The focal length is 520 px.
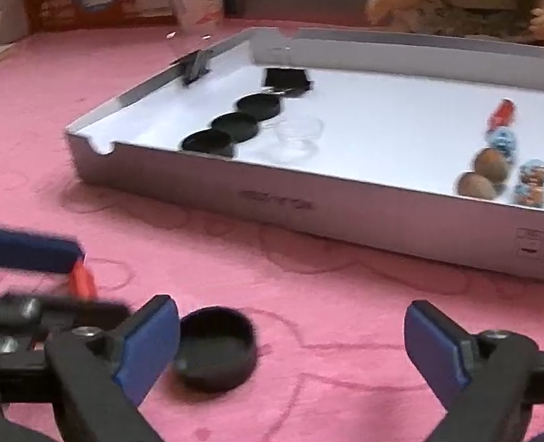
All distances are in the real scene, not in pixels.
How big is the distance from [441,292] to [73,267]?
0.16m

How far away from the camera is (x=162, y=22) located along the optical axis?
697 mm

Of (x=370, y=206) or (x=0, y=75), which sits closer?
(x=370, y=206)

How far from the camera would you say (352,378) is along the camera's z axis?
18.0 cm

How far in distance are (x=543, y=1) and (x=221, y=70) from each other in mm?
296

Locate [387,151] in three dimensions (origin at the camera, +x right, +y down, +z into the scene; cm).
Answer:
(6.9, -4.1, 30.6)

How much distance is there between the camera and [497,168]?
254 mm

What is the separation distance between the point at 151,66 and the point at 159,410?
419 millimetres

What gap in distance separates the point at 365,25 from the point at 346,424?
48.9 centimetres

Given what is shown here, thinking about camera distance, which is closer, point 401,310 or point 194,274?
point 401,310

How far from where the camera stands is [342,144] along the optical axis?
319mm

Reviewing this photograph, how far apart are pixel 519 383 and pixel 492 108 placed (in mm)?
306

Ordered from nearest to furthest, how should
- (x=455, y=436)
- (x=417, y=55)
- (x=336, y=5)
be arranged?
(x=455, y=436)
(x=417, y=55)
(x=336, y=5)

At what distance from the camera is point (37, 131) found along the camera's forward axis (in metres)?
0.41

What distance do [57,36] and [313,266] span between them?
712 mm

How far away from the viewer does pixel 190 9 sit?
1.980 ft

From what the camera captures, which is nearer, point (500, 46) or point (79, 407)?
point (79, 407)

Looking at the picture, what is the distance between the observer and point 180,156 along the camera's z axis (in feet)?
0.85

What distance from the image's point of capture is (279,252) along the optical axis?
0.24 metres

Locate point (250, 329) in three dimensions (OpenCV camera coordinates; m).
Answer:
(-0.008, 0.040, 0.190)

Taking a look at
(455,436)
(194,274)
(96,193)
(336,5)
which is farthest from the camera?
(336,5)

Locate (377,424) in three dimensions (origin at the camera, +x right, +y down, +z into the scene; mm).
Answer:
(34, 68, 162)

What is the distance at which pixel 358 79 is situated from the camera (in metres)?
0.41
